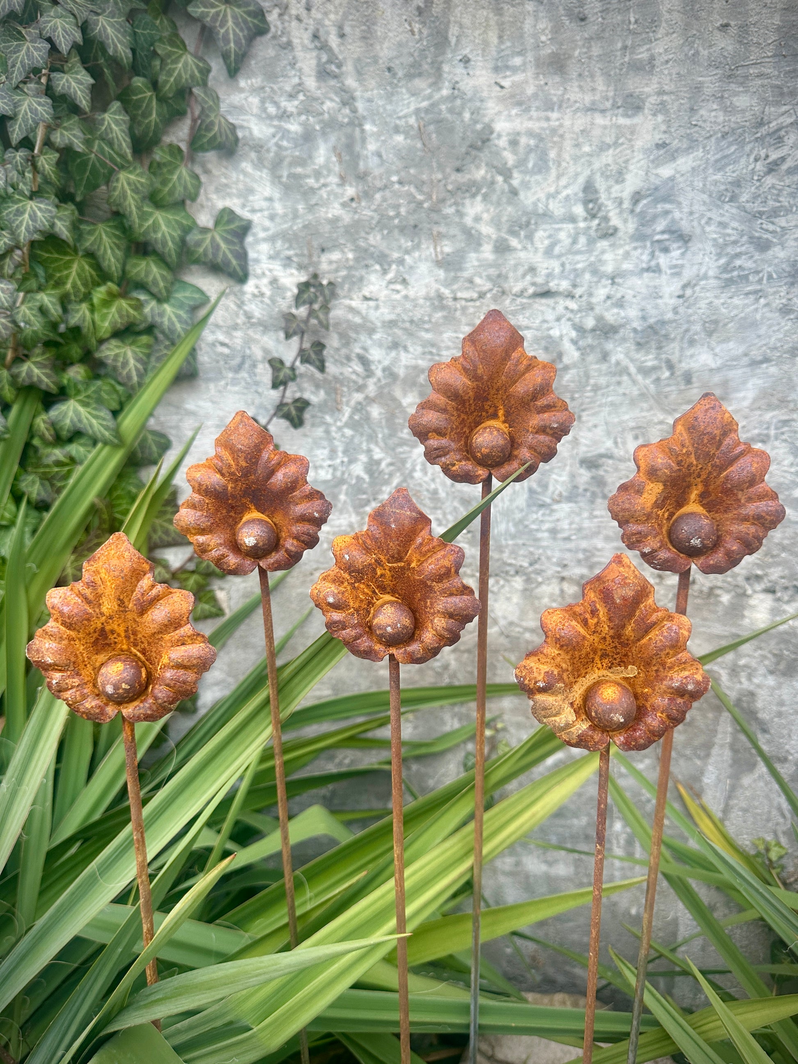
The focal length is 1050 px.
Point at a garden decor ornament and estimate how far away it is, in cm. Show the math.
Position in the image: (478, 449)
Edge pixels: (473, 1061), (494, 311)
Apparent span = sqrt((494 - 473)**2 + (1061 - 311)**2) = 750 px
Real span ~ 35.4 cm
Depth = focal length * real span / apparent span = 1050 * 35.4 / 750 = 49.6 cm
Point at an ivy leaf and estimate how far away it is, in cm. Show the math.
Position in the image: (221, 244)
Edge pixels: (216, 215), (236, 280)
Apparent span = sqrt((236 - 216)**2 + (280 - 215)**2) = 68 px
Real span ~ 4.6 cm
Depth = focal length * real span / apparent span = 1050 * 4.6 / 68 = 71.0 cm
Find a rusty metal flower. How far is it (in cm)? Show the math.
Position in the image: (613, 665)
Edge pixels: (575, 744), (649, 584)
Apparent span = sqrt((649 - 575)**2 + (744 - 584)**2) = 176 px
Real span ~ 7.3 cm
Depth = focal length * real span / apparent span = 1050 * 7.3 / 176 = 43.6 cm
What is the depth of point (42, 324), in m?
0.685
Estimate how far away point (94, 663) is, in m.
0.451
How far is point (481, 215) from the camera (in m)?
0.692
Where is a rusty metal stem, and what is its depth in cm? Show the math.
Position in the image: (140, 843)
Edge pixels: (124, 717), (158, 1028)
Apparent span = sqrt((158 - 124)**2 + (1028 - 717)**2) = 313 px
Real span ~ 13.5 cm
Depth = focal length * real span / apparent span = 1050 * 13.5 / 313 = 45.3 cm
